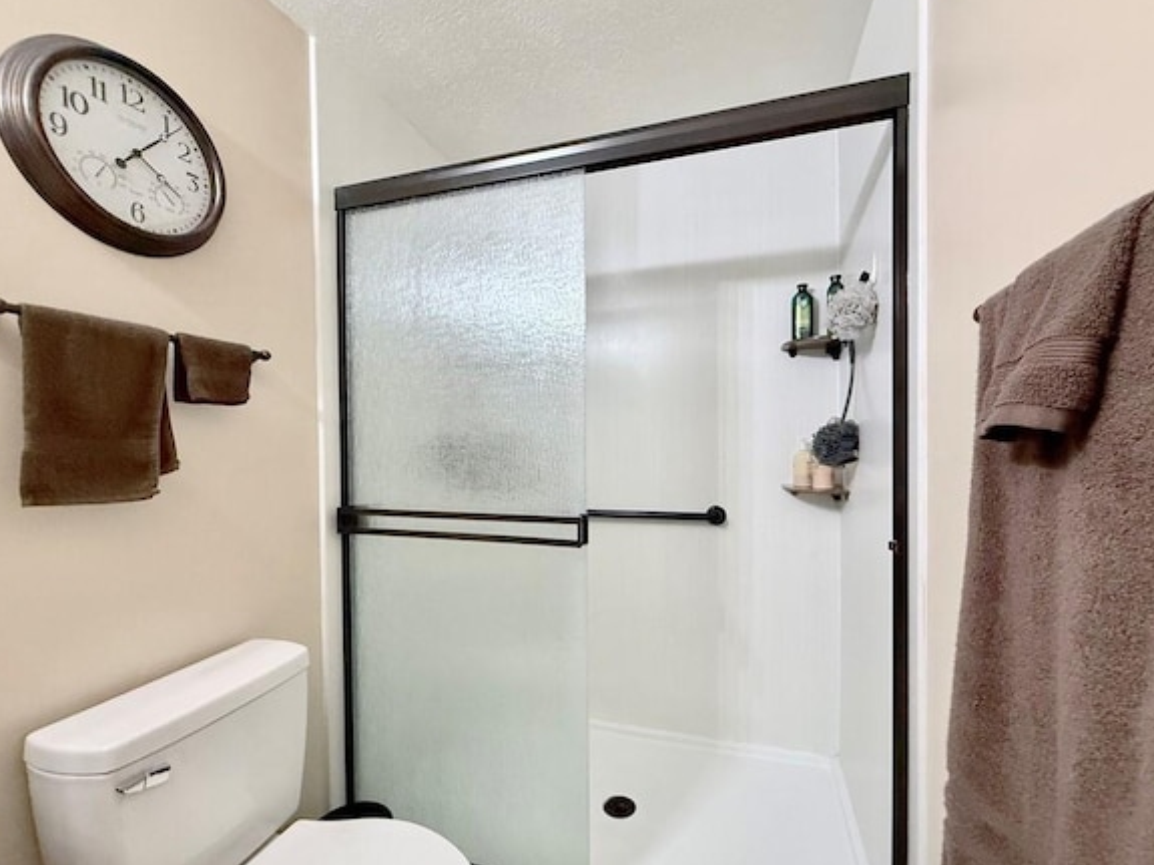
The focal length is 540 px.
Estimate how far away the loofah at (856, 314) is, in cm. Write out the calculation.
Opposite edges: (854, 281), (854, 341)
Actual span ≈ 16.4 cm
Span in the image = 341 - 281 = 60 px
Depth = focal length · actual span / span in the image = 540 · 16.4 / 60 = 147.6 cm
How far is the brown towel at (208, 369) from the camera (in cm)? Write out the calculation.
Opposite edges: (173, 360), (255, 360)
Actual span ≈ 17.5 cm
Span in the image = 255 - 173 = 82 px
Depth = focal length · actual span / span in the image = 540 · 17.5 / 82 = 115.2 cm
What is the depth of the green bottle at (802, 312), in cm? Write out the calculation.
Opposite edges: (803, 283), (803, 339)
Actual span ≈ 19.9 cm
Span in the image = 339 - 283 = 56 px
Depth = focal length · actual span / span in the image = 540 · 19.9 / 56 = 191.9 cm
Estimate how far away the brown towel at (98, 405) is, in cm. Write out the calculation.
Opposite edges: (95, 316), (95, 504)
Actual span ≈ 32.6 cm
Span in the image = 504 - 316 = 188 px
Depth = focal length · actual span / span in the image = 540 · 32.6 / 188 = 93.6 cm
